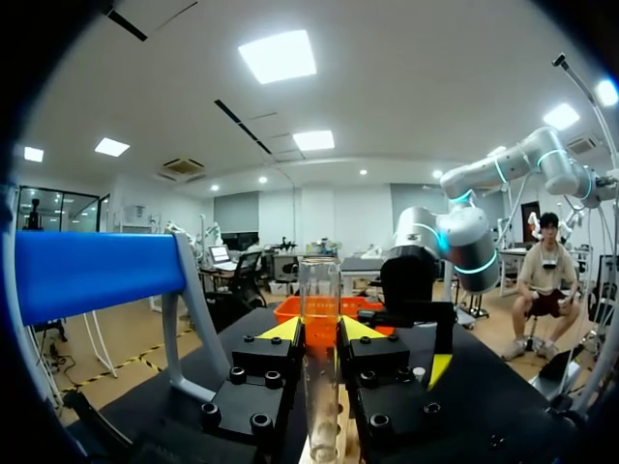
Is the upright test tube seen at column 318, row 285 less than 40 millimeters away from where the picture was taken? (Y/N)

N

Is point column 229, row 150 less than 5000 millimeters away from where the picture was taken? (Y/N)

Y

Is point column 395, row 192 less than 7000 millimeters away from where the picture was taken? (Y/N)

Y

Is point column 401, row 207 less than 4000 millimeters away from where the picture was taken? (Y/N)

N

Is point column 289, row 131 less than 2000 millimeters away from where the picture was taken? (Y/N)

N

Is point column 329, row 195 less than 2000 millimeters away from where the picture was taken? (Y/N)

N

